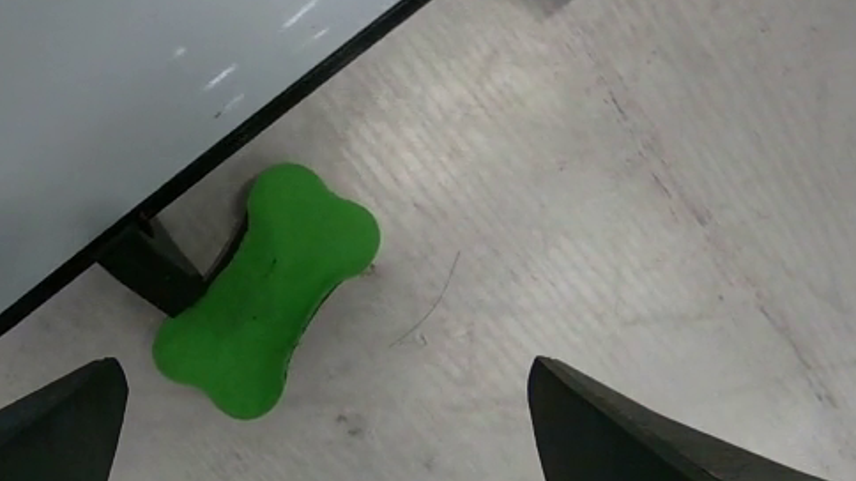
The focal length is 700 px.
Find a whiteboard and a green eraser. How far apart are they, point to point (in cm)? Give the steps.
Whiteboard: at (82, 53), depth ≈ 15.0 cm
Green eraser: at (267, 289), depth ≈ 19.6 cm
Difference across the image ≈ 6.2 cm
Depth difference = 19.6 − 15.0 = 4.6 cm
Distance = √(difference across the image² + depth difference²) = √(6.2² + 4.6²) = 7.7 cm
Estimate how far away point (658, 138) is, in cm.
21.3
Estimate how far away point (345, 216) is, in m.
0.195
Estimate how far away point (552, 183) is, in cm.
21.3
